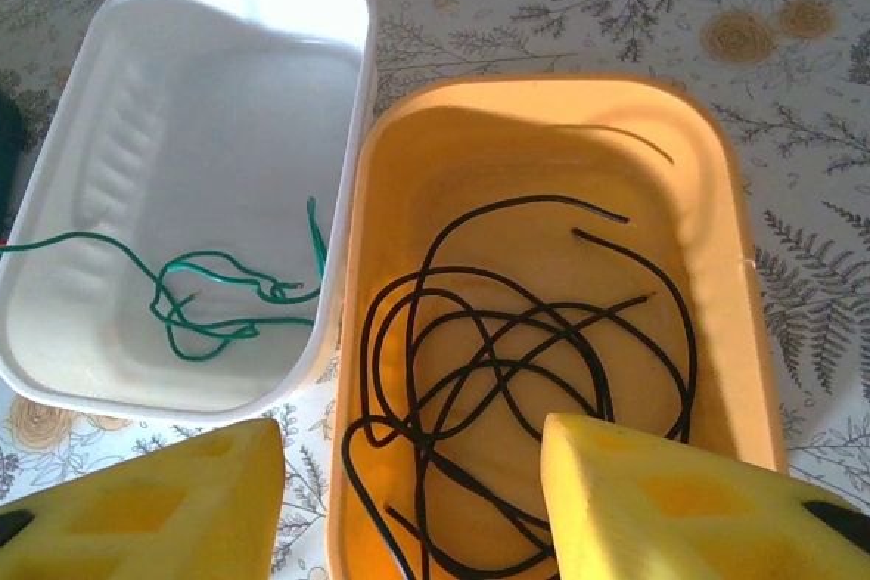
**Question:** To have my jaws aim straight at the orange tray at pixel 549,96, which way in my camera view: up or down? Answer in a sentence.
**Answer:** It's up.

**Question:** what's the in-plane offset to the white tray at pixel 195,78 from the tool tip's line
Reply in plain English.
**Answer:** 135 mm left and 1 mm up to line up with the white tray at pixel 195,78.

**Question:** Which direction, left or right, aligns the end effector with the orange tray at pixel 549,96? Answer in a sentence.
**Answer:** That's right.

